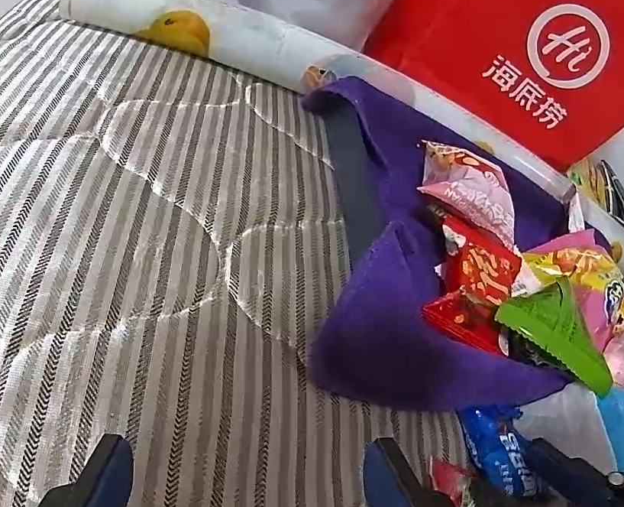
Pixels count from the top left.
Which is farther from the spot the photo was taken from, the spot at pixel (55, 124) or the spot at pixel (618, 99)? The spot at pixel (618, 99) is further away.
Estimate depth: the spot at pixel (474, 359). That's 18.9 centimetres.
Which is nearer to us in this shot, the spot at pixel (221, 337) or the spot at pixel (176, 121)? It looks like the spot at pixel (221, 337) is nearer.
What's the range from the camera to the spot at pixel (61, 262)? Its depth is about 16.2 centimetres.
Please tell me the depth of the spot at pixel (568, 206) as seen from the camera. It's 39.9 centimetres away.
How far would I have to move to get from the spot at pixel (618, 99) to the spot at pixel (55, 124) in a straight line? It comes to 46.9 centimetres.
